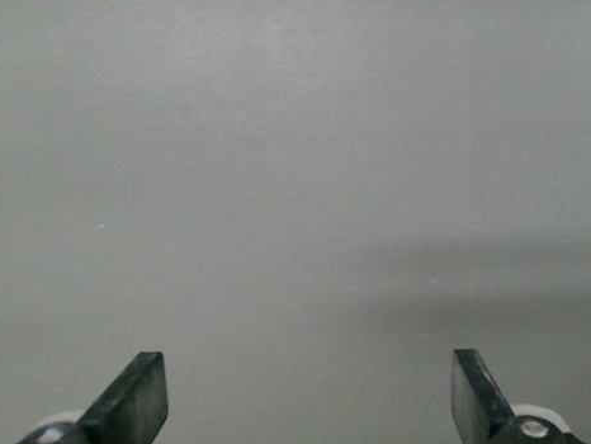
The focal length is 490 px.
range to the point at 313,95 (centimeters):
54.4
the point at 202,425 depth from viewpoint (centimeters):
64.3
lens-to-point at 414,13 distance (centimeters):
51.2
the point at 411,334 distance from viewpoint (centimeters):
58.3
